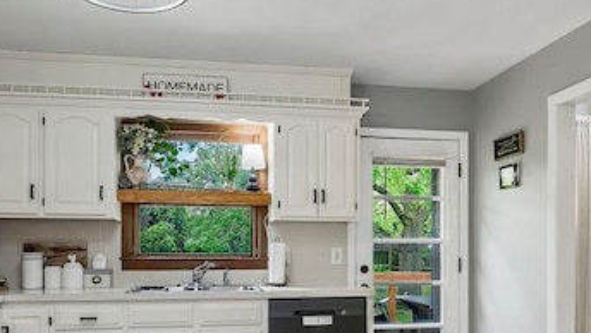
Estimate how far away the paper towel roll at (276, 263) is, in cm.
395.9
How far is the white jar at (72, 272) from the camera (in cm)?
366.6
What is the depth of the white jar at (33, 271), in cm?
365.4
